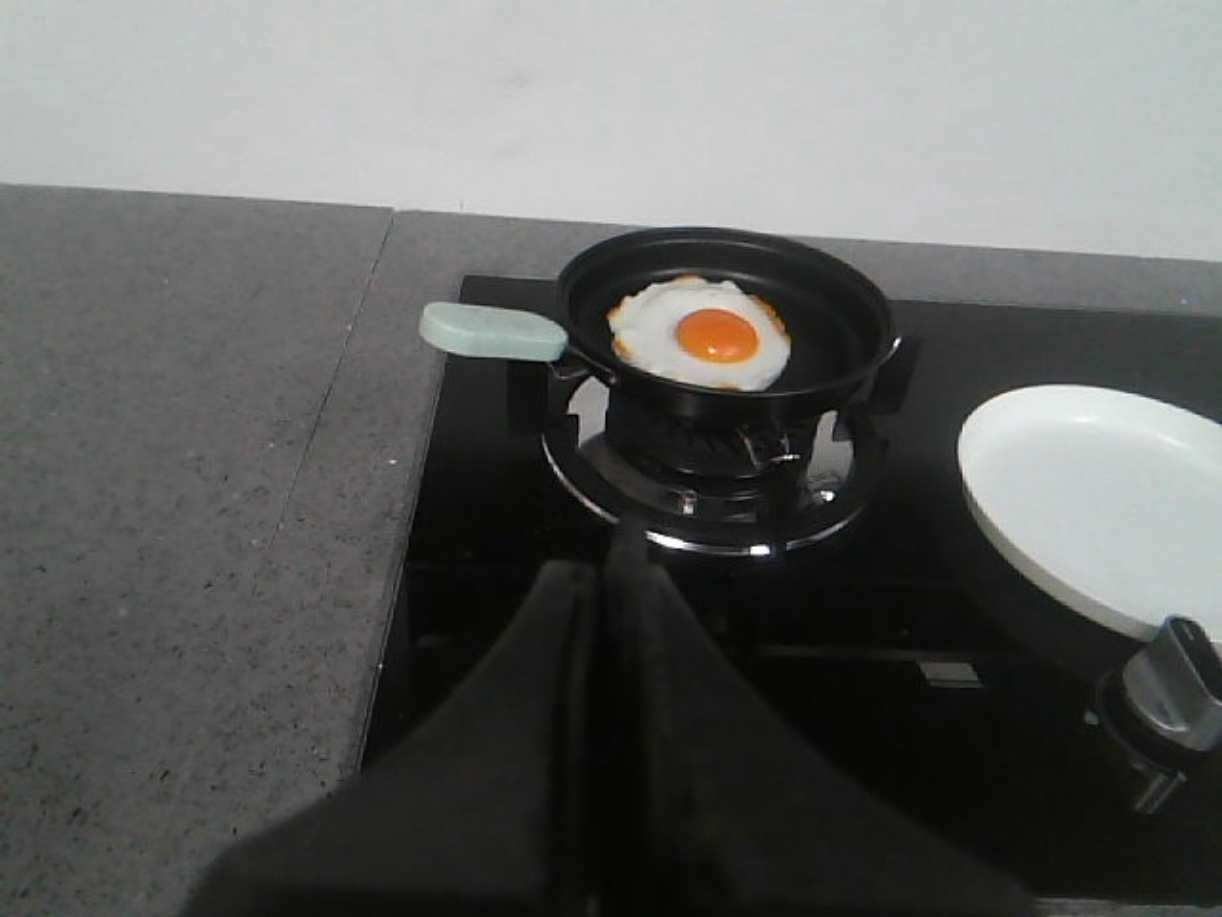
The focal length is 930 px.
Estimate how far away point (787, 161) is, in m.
0.696
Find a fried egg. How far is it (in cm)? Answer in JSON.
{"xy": [690, 329], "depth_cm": 45.0}
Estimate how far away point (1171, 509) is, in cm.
48.3
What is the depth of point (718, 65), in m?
0.653
